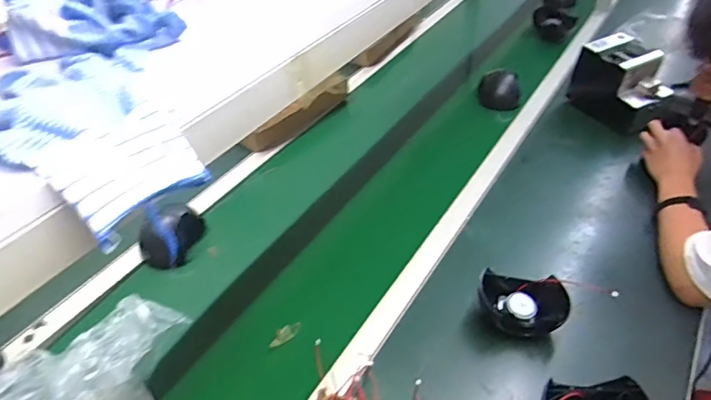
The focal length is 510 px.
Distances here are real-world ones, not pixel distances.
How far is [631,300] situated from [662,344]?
0.08 m

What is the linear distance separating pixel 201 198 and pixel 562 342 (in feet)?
2.34

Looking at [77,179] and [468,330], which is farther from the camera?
[468,330]

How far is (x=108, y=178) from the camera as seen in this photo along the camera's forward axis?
28.8 centimetres

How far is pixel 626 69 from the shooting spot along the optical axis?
1121 mm

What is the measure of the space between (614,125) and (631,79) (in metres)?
0.11

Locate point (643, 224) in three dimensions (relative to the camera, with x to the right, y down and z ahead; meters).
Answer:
(0.541, 0.045, 0.962)

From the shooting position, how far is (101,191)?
11.18 inches

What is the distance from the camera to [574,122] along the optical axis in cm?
121.2

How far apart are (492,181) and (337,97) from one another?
474 millimetres

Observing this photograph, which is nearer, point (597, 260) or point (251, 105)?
point (251, 105)

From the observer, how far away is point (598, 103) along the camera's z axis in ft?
3.89

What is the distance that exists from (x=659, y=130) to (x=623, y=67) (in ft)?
0.61

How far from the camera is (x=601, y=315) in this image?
786 millimetres

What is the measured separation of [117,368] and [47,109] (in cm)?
55.6

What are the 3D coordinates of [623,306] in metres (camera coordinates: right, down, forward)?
(0.419, 0.166, 0.800)

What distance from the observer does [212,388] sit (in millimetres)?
733

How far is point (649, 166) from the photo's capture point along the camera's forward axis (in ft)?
3.41

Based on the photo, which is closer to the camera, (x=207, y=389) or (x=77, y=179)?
(x=77, y=179)

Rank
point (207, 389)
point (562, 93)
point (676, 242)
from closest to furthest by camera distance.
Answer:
point (207, 389) < point (676, 242) < point (562, 93)

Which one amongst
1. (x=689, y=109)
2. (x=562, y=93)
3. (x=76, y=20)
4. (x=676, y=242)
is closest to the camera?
(x=76, y=20)

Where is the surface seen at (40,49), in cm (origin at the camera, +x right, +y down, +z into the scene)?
(-24.0, -11.5, 38.9)

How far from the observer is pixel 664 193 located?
0.97m
